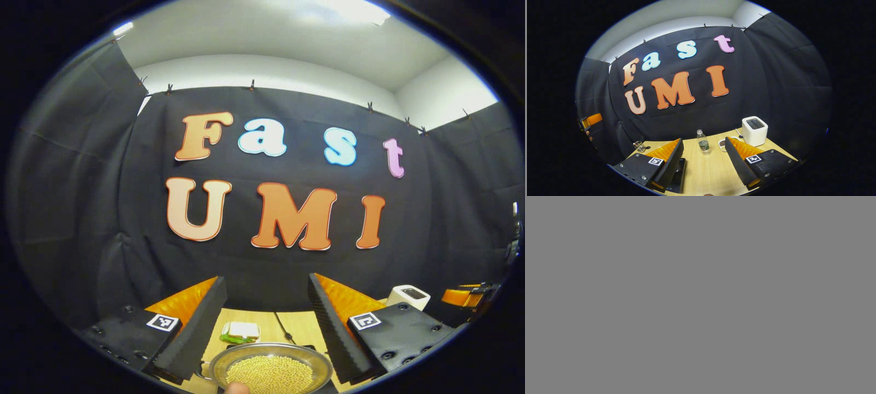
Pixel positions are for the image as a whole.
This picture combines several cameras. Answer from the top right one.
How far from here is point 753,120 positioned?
46.2 centimetres

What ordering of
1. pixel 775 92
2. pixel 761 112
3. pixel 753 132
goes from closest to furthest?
pixel 753 132, pixel 775 92, pixel 761 112

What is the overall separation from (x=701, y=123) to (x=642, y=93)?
2.060ft

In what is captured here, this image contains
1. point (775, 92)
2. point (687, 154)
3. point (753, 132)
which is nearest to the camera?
point (753, 132)

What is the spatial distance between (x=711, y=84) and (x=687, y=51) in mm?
407

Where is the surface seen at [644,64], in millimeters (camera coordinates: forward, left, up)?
(646, 551, 389)

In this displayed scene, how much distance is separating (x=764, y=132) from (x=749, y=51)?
86.2 cm

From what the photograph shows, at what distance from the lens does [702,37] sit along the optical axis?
0.644 meters

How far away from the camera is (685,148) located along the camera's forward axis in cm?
55.3

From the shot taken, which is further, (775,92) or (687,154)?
(775,92)

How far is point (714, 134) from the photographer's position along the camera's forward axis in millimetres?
753

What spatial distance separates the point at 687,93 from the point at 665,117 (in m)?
0.310

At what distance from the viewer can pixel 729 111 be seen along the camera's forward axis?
0.739 m

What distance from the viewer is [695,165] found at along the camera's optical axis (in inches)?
13.86

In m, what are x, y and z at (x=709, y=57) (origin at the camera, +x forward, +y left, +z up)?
(0.671, -0.069, 0.420)

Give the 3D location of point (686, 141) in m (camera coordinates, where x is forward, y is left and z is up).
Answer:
(0.654, 0.130, -0.398)

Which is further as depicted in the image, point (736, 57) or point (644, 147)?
point (736, 57)

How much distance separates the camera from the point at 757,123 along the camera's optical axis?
0.407 m

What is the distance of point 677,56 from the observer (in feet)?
2.147

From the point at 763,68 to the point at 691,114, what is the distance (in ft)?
2.936

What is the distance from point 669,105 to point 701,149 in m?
0.472

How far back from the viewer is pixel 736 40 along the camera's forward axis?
664 millimetres

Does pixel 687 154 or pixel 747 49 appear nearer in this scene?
pixel 687 154
